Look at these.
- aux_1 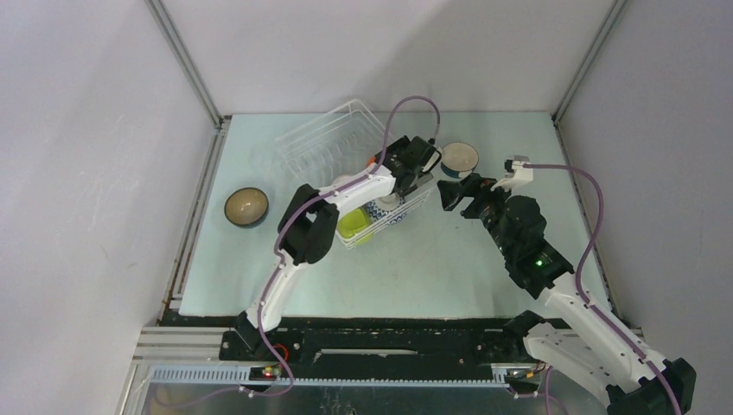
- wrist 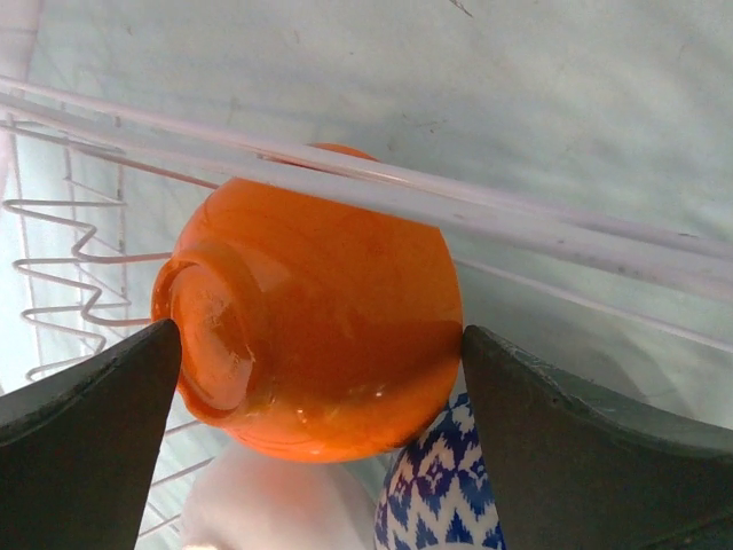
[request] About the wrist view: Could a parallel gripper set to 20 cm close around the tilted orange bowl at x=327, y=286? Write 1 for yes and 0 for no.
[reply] 1
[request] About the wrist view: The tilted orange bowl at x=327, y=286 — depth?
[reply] 12.8 cm
